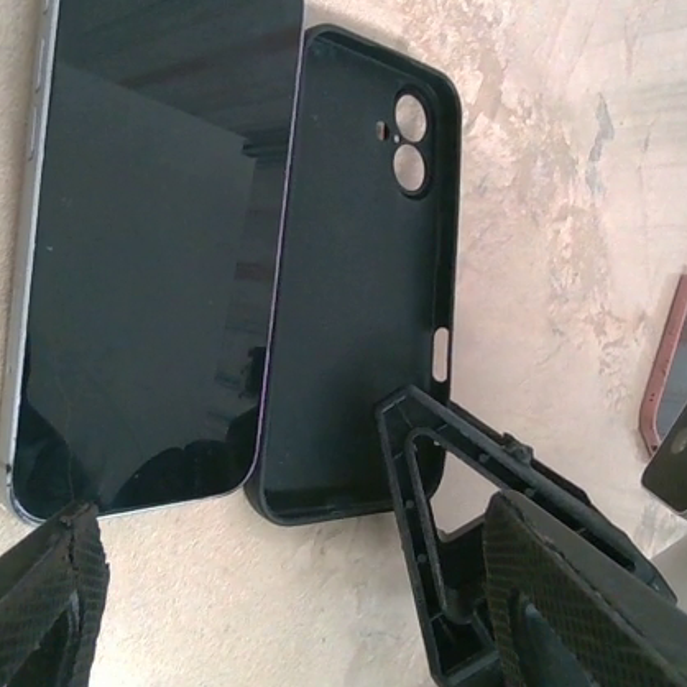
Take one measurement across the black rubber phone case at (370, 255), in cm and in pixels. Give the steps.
Physical size: about 15.7 cm
Edges: (337, 516), (397, 54)
Apparent size = sqrt((397 - 337)^2 + (516 - 54)^2) = 466 px
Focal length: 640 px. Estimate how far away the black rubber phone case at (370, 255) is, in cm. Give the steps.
Distance from the camera = focal length * physical size / apparent size = 640 * 15.7 / 466 = 21.6 cm
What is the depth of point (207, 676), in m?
0.185
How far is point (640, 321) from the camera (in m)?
0.451
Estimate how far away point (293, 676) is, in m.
0.211
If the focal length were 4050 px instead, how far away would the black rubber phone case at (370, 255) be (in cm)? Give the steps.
Distance from the camera = focal length * physical size / apparent size = 4050 * 15.7 / 466 = 136.4 cm
